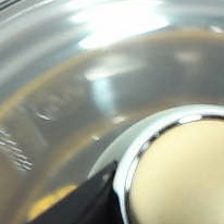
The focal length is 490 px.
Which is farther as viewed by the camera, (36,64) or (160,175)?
(36,64)

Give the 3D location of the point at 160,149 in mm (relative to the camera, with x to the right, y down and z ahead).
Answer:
(11, 9, 117)

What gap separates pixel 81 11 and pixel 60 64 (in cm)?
2.2

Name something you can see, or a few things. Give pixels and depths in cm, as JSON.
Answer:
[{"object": "knob", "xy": [208, 209], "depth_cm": 10.9}]

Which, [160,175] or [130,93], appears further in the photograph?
[130,93]

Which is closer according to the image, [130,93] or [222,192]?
[222,192]

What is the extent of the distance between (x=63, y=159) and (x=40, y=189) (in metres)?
0.014

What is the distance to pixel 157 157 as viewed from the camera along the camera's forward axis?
0.116 m

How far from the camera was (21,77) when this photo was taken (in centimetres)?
19.8

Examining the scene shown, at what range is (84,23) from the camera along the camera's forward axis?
0.199 meters

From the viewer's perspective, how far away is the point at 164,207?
0.111 m

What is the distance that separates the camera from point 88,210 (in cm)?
10.4

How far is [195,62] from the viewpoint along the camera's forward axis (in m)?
0.198

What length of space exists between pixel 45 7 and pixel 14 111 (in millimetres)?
42

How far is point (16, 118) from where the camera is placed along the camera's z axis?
0.199 metres

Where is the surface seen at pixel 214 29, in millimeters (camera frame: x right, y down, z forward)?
(41, -33, 195)

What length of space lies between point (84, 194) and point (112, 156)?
1.39 inches

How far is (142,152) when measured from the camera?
119 mm
